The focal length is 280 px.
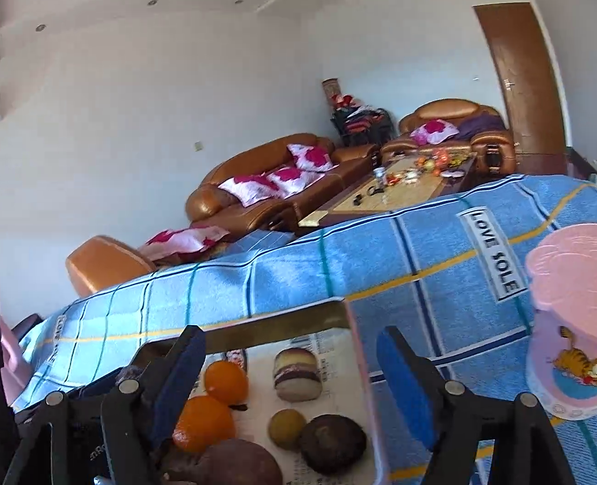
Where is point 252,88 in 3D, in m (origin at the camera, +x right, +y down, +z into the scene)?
(-0.537, -1.856, 2.983)

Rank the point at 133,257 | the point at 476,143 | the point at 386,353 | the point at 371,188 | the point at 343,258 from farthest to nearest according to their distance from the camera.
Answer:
1. the point at 476,143
2. the point at 371,188
3. the point at 133,257
4. the point at 343,258
5. the point at 386,353

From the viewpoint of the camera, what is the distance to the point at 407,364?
0.269 feet

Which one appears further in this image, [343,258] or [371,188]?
[371,188]

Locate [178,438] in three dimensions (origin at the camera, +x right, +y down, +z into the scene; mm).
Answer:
(-79, 129, 141)

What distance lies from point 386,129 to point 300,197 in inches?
83.02

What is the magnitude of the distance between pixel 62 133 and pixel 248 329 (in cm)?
248.7

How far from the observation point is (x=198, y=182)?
256.0cm

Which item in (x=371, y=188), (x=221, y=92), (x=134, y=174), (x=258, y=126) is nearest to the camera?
(x=371, y=188)

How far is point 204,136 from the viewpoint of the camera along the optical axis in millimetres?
2578

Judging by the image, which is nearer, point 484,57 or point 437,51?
point 484,57

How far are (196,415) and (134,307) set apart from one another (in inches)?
8.70

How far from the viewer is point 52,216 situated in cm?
155.9

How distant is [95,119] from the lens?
5.792ft

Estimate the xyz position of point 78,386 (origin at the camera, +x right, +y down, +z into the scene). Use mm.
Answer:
(-294, 189, 253)

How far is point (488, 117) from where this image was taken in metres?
2.368

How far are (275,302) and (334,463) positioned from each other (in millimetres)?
162

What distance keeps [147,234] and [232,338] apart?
7.689ft

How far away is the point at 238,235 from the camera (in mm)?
1860

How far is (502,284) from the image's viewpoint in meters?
0.184

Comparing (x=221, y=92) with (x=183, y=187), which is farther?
(x=221, y=92)

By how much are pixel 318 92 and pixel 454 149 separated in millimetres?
2322

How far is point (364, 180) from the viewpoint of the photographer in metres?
1.856
